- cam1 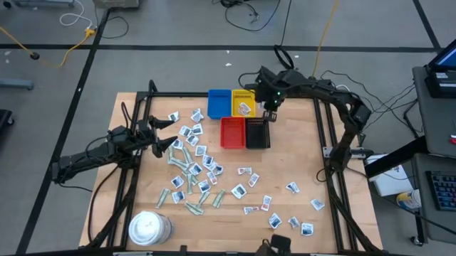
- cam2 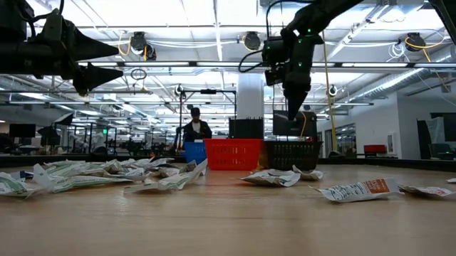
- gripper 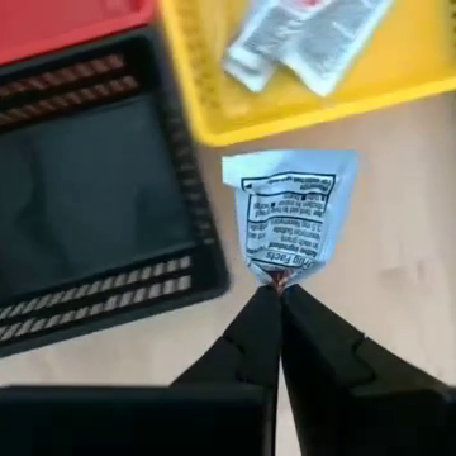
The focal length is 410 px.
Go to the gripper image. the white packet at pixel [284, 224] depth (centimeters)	10
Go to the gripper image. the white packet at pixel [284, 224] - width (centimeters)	3
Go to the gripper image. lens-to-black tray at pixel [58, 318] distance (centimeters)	18
